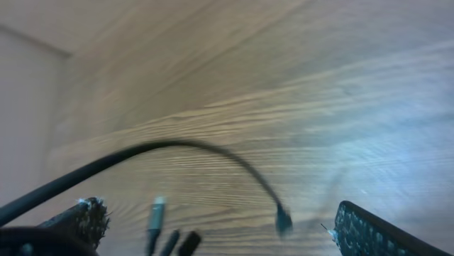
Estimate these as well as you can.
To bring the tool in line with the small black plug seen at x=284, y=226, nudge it right.
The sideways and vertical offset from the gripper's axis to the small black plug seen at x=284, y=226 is 0.070 m to the right and 0.149 m down.
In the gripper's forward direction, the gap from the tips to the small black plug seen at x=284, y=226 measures 0.127 m.
